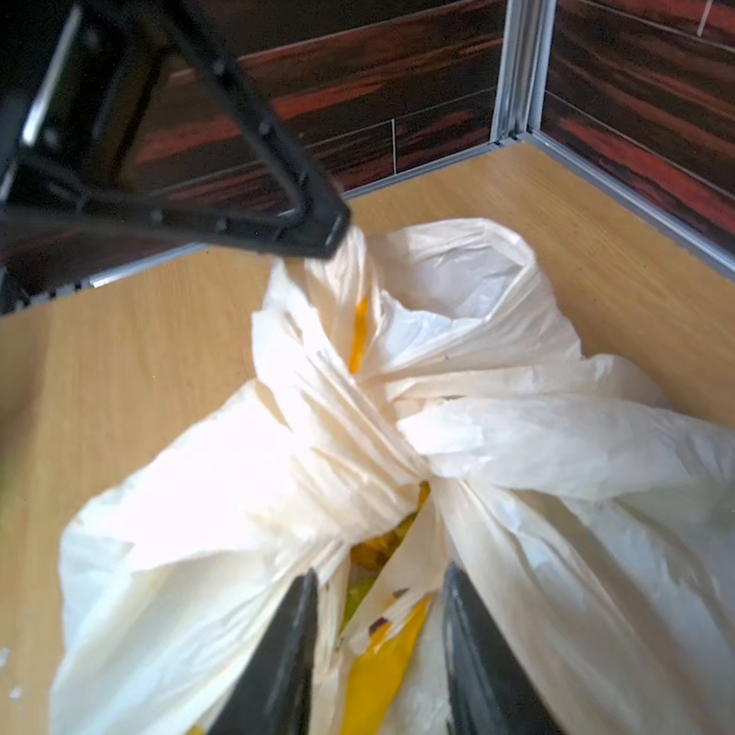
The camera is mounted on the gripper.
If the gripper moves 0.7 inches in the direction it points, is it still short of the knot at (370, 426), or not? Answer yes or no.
Yes
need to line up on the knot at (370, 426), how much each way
Jog 0.0 inches left and 0.6 inches up.
